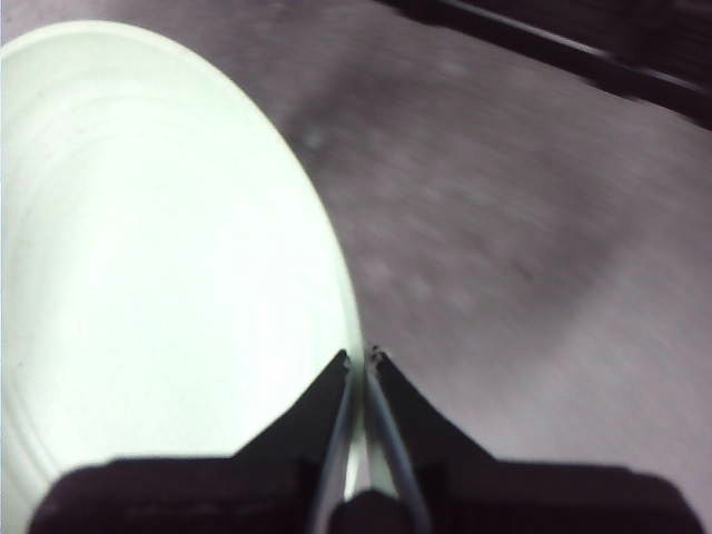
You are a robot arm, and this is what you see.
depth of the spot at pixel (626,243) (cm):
25
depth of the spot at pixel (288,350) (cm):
17
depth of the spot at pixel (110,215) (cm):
19
